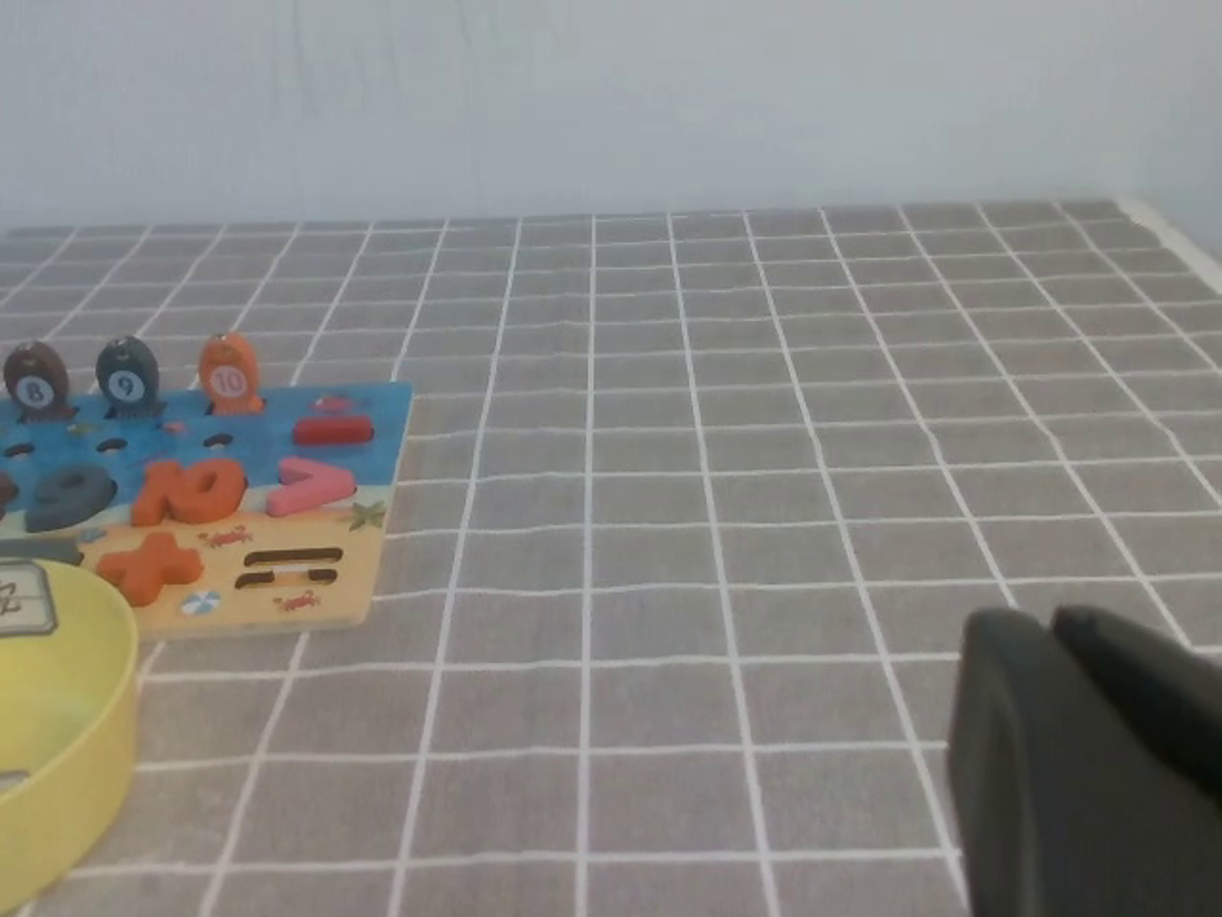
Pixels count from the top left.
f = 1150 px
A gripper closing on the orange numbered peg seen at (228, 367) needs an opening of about 24 millimeters.
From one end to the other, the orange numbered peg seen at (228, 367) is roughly 35 millimeters.
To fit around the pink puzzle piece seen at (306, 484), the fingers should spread 28 millimeters.
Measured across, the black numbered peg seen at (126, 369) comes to 26 millimeters.
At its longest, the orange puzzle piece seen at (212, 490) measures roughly 39 millimeters.
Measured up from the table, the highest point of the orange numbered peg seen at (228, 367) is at 41 millimeters.
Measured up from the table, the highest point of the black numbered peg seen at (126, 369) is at 41 millimeters.
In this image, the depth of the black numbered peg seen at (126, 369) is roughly 498 millimeters.
